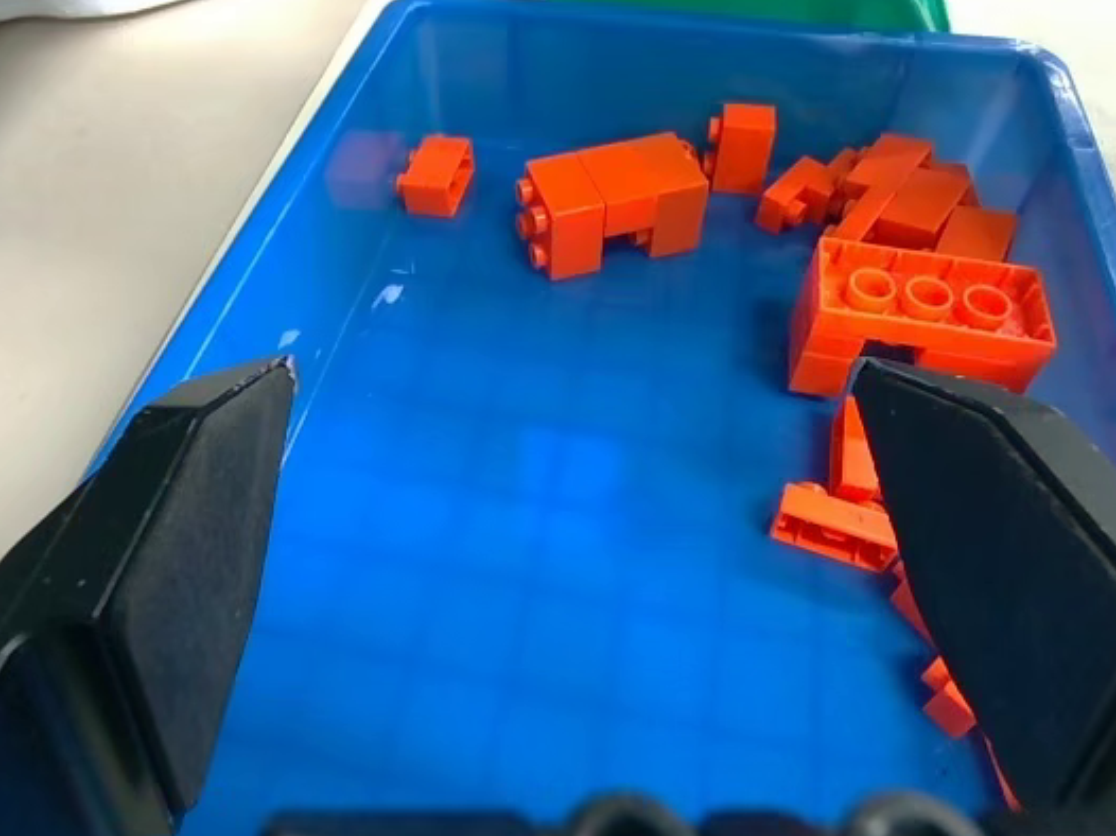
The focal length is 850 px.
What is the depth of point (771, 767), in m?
0.19
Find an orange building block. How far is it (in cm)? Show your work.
Location: (433, 183)
Edges: (410, 164), (464, 187)
Size in the image = sqrt((464 - 410)^2 + (187 - 164)^2) = 59 px
Real size: about 2.1 cm
Distance from the camera = focal length * real size / size in the image = 850 * 2.1 / 59 = 30.3 cm
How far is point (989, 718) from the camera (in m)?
0.07
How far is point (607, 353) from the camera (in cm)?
26.4
